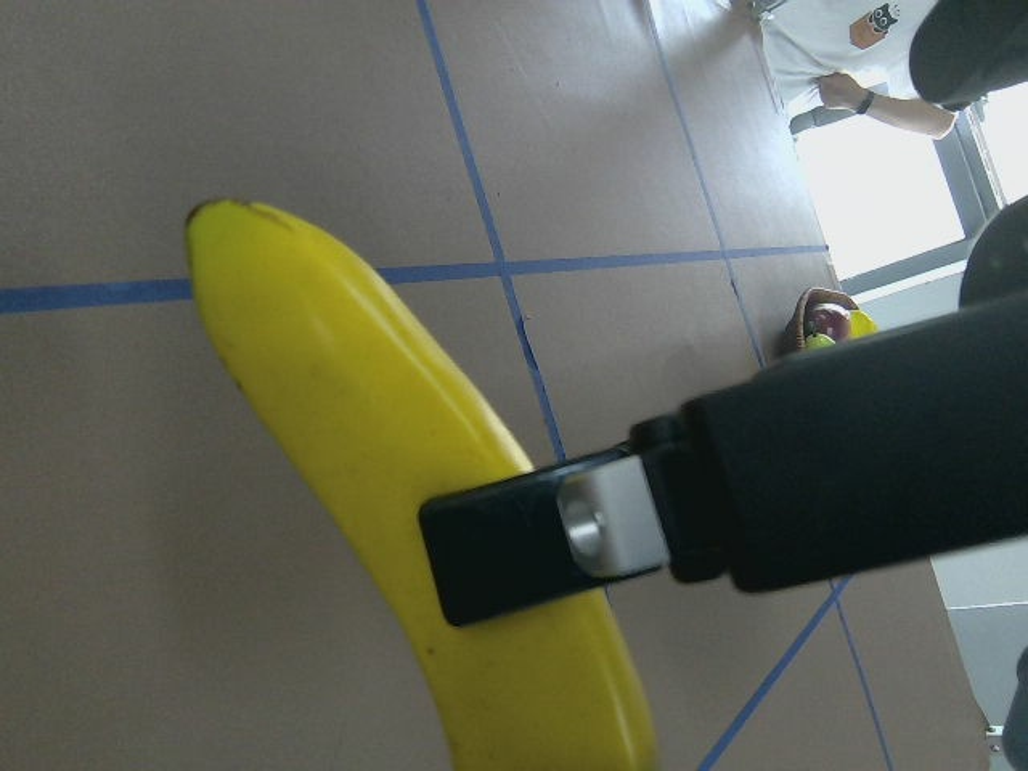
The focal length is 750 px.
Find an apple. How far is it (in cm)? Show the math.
Location: (826, 317)
Edges: (805, 322), (850, 322)
Apparent span = 850 - 805 = 45 px
True span: about 5.5 cm
Distance = focal length * true span / apparent span = 750 * 5.5 / 45 = 91.7 cm
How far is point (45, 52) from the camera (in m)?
0.33
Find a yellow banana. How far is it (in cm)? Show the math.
Location: (379, 421)
Edges: (346, 533), (512, 438)
Apparent span = sqrt((512 - 346)^2 + (533 - 438)^2) = 191 px
True span: about 4.1 cm
Distance = focal length * true span / apparent span = 750 * 4.1 / 191 = 16.1 cm
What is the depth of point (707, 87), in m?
0.93
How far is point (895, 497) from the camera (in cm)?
11.6
